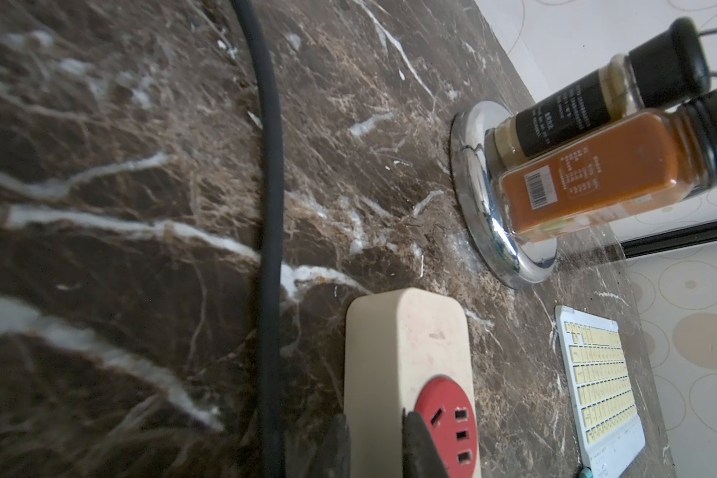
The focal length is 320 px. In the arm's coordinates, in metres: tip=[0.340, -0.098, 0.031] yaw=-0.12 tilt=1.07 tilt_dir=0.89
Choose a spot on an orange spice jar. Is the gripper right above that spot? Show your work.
Orange spice jar: pixel (625, 171)
Spot straight below the gripper: (325, 423)
Offset right in the image ~ 0.117 m
Offset up in the image ~ 0.108 m
Image right, in the arm's axes = (cos(yaw), sin(yaw)) = (cos(-0.12), sin(-0.12)) = (0.993, -0.120)
Image up, in the arm's axes = (-sin(yaw), cos(yaw)) = (0.120, 0.993)
Move = offset right * image right + offset up * image up = 0.117 * (0.993, -0.120) + 0.108 * (0.120, 0.993) = (0.129, 0.093) m
Goal = tip + move = (0.340, -0.098) + (0.129, 0.093) = (0.469, -0.005) m
Length of the move = sqrt(0.129**2 + 0.093**2) = 0.159 m
Lined up (within 0.02 m)? 0.159 >= 0.02, so no
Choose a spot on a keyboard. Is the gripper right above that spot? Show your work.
Keyboard: pixel (612, 437)
Spot straight below the gripper: (325, 423)
Offset right in the image ~ 0.355 m
Offset up in the image ~ -0.037 m
Image right, in the arm's axes = (cos(yaw), sin(yaw)) = (cos(-0.12), sin(-0.12)) = (0.993, -0.120)
Image up, in the arm's axes = (-sin(yaw), cos(yaw)) = (0.120, 0.993)
Move = offset right * image right + offset up * image up = 0.355 * (0.993, -0.120) + (-0.037) * (0.120, 0.993) = (0.348, -0.079) m
Goal = tip + move = (0.340, -0.098) + (0.348, -0.079) = (0.688, -0.177) m
Length of the move = sqrt(0.348**2 + (-0.079)**2) = 0.357 m
Lined up (within 0.02 m)? 0.357 >= 0.02, so no
